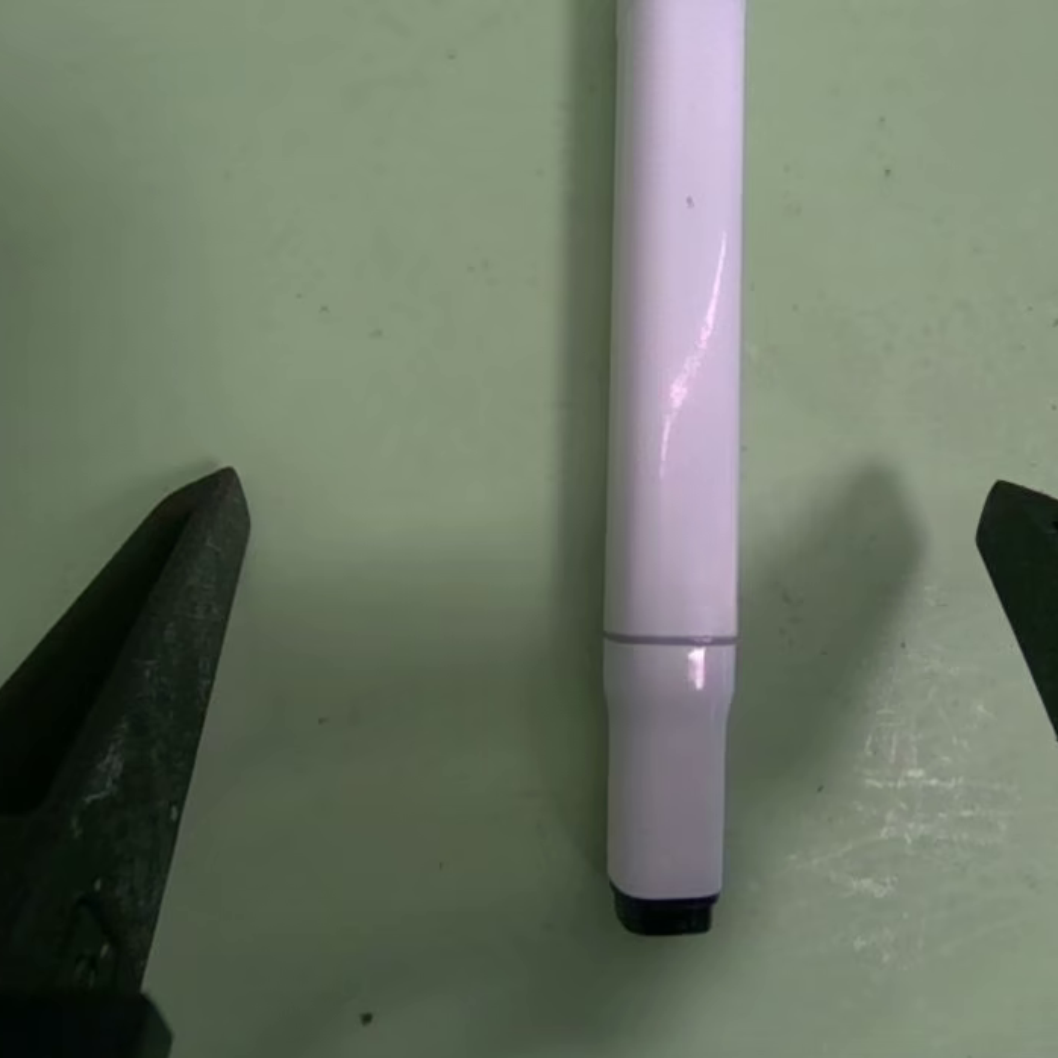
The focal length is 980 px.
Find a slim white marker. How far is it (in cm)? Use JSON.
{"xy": [675, 823], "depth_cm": 12.0}
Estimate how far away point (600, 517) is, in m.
0.13
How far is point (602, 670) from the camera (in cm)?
13.0
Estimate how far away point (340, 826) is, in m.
0.12
